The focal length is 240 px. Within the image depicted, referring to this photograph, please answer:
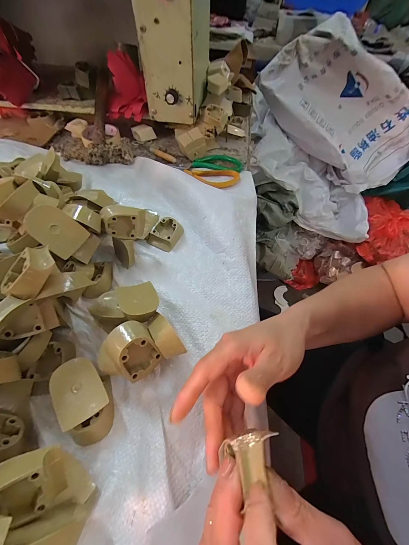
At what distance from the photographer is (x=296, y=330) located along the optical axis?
8.61 inches

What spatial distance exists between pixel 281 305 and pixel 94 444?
102.7 centimetres

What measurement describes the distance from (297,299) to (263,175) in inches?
24.03

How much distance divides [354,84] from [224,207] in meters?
1.010

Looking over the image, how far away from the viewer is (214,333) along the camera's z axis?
28.5 cm

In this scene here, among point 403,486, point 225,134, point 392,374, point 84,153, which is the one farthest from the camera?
point 225,134

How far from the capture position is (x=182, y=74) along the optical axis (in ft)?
1.545

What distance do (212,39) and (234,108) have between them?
0.800 m

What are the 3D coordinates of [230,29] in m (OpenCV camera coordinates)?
(0.113, -1.070, 1.070)

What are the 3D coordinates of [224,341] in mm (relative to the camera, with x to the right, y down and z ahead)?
(16, 56, 197)

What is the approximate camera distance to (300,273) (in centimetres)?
117.1

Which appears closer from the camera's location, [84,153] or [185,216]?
[185,216]

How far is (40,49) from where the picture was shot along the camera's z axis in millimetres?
693

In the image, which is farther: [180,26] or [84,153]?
[84,153]

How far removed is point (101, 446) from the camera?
0.744 feet

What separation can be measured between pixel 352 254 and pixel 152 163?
0.974m

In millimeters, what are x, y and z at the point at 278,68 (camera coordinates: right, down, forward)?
(253, -700, 835)

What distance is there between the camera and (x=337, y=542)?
0.438 ft

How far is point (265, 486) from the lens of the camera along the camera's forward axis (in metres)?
0.136

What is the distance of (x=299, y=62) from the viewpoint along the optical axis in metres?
0.866

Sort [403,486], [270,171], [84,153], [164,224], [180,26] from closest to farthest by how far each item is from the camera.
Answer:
[403,486] < [164,224] < [180,26] < [84,153] < [270,171]

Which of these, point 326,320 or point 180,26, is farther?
point 180,26

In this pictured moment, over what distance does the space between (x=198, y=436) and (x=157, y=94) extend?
1.966 feet
